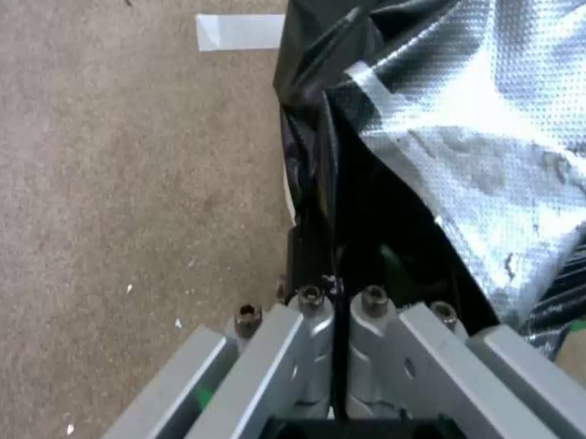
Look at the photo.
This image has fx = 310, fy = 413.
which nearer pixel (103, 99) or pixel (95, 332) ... Pixel (95, 332).
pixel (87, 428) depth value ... 10.7 inches.
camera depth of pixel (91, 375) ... 11.2 inches.
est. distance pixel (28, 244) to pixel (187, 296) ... 6.3 inches.
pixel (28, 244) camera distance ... 12.1 inches.
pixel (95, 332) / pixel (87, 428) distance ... 2.5 inches.
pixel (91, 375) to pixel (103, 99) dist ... 9.2 inches.
